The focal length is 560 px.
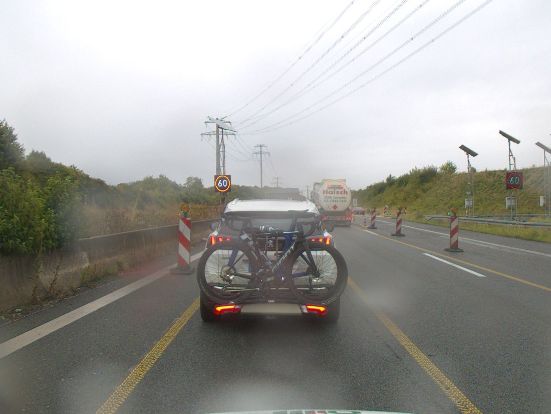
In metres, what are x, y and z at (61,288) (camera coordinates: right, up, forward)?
(-3.57, -1.30, 9.38)

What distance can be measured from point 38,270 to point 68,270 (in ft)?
3.62

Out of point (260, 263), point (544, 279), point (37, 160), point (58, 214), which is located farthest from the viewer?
point (37, 160)

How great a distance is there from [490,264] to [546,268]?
4.55ft

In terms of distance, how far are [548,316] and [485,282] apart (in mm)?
3466

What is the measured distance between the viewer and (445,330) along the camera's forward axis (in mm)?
6728

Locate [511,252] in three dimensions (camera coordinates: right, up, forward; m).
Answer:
(7.93, -1.46, 18.54)

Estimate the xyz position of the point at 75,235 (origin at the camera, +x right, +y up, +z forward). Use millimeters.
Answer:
(-3540, -484, 9917)

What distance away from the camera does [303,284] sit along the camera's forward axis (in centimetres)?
662

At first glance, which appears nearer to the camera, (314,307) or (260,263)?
(314,307)

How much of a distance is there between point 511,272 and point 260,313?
905 cm

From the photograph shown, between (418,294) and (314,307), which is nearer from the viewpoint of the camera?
(314,307)

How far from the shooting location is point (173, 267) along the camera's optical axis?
43.8ft

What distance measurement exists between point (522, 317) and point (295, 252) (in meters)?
3.80

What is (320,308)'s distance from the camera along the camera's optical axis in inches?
235

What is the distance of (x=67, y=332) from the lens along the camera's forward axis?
6.83 metres

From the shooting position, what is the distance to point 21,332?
6.77 meters

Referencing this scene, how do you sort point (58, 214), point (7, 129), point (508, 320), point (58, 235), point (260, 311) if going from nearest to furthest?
point (260, 311), point (508, 320), point (58, 235), point (58, 214), point (7, 129)

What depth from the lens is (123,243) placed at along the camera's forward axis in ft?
42.9

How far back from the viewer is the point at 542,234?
86.2ft

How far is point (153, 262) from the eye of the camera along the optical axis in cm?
1460

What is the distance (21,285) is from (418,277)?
7.68 metres
